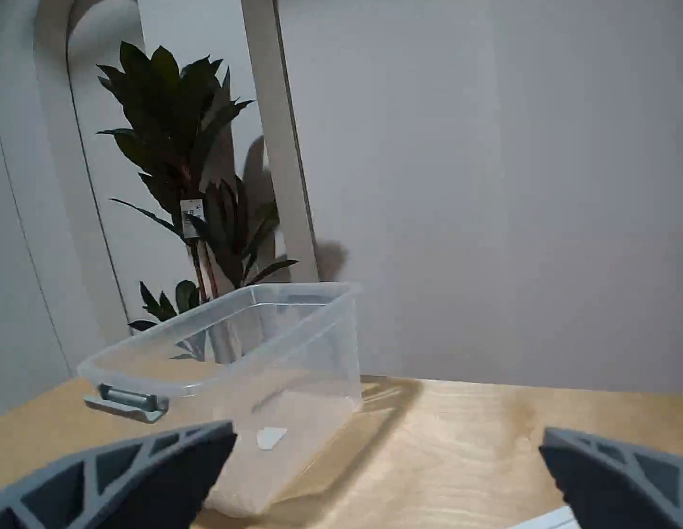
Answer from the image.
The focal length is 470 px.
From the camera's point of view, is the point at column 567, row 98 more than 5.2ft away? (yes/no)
No.

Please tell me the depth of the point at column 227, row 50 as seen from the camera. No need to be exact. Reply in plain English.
Judging by eye, the point at column 227, row 50 is 5ft from the camera.

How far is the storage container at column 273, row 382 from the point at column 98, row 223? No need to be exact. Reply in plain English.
The direct distance between the storage container at column 273, row 382 and the point at column 98, row 223 works out to 8ft.

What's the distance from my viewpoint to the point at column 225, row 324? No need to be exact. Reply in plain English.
The point at column 225, row 324 is at a depth of 2ft.

